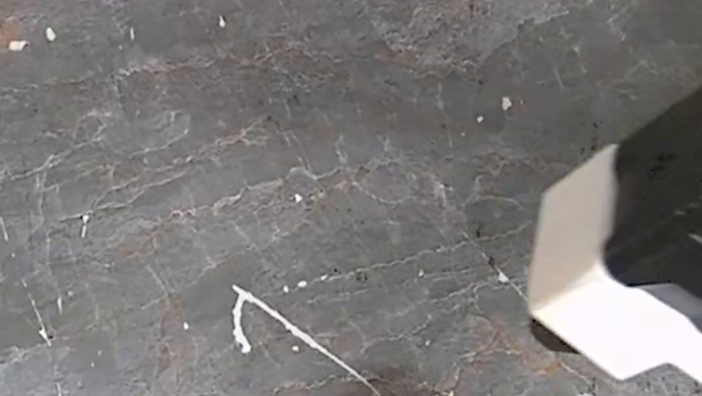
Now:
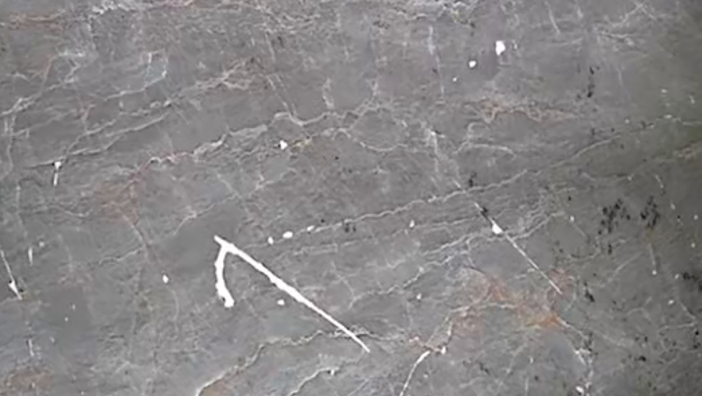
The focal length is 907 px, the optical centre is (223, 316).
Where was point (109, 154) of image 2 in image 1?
[134, 207]
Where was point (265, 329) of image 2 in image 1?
[280, 374]
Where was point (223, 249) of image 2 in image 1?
[241, 298]
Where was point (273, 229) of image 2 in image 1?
[288, 278]
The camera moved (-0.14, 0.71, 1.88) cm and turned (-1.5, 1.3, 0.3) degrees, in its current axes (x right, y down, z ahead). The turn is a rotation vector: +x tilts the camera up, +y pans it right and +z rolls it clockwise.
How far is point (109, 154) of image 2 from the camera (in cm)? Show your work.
Match in image 1: (134, 207)
Lens distortion: small, but non-square pixels can throw off triangulation
Depth ≈ 33.4 cm
